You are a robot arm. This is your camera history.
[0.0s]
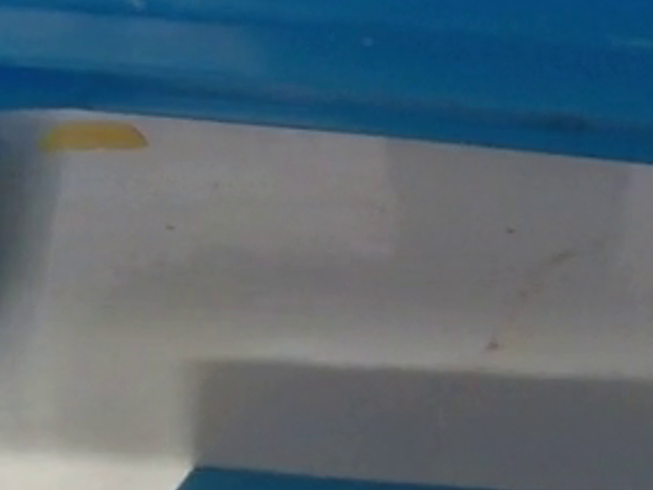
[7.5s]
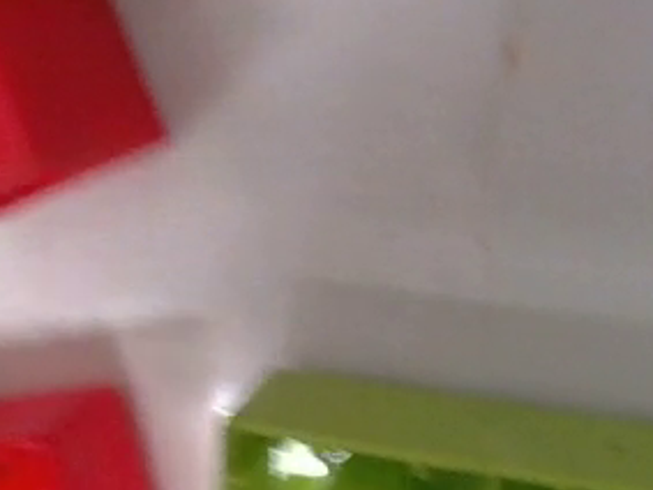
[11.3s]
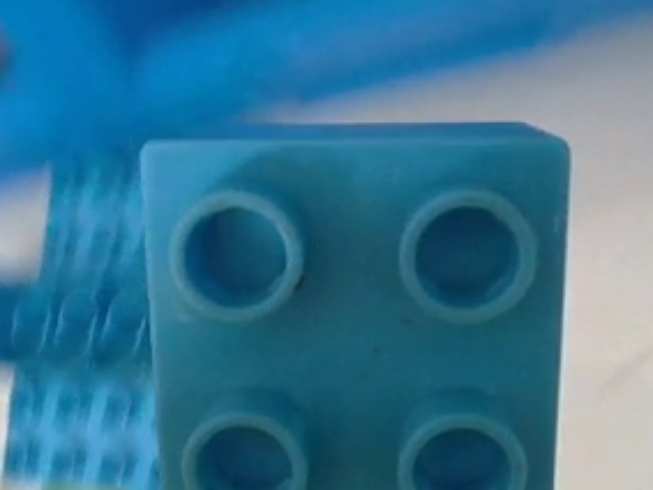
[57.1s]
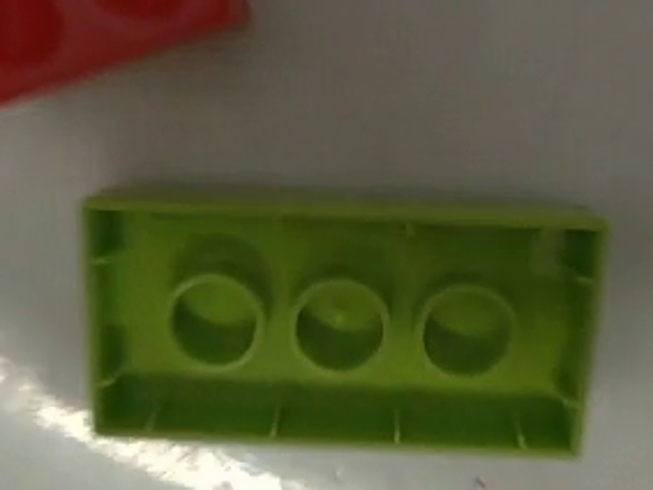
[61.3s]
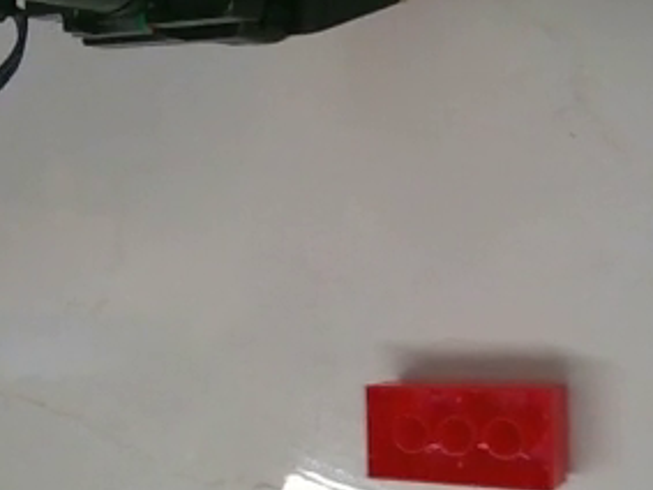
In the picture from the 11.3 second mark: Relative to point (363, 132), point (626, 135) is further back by 0.161 metres.
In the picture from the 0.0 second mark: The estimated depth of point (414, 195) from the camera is 0.098 metres.
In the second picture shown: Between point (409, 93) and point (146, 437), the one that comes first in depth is point (409, 93).
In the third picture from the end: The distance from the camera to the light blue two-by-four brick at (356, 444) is 0.071 metres.
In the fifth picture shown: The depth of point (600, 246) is 0.287 metres.
